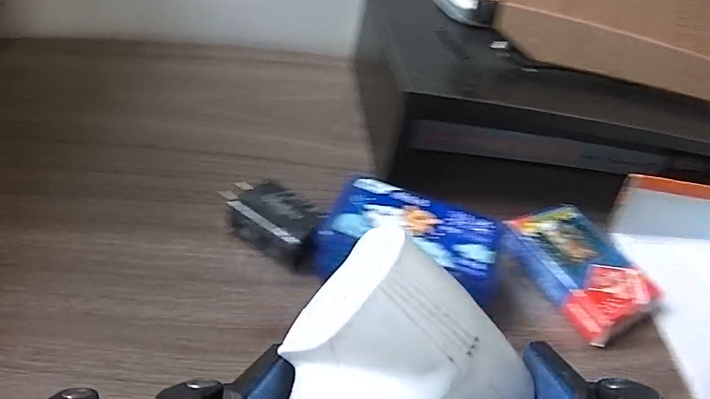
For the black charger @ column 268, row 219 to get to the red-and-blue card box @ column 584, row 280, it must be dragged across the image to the right.
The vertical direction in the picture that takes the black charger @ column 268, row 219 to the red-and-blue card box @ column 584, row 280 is down.
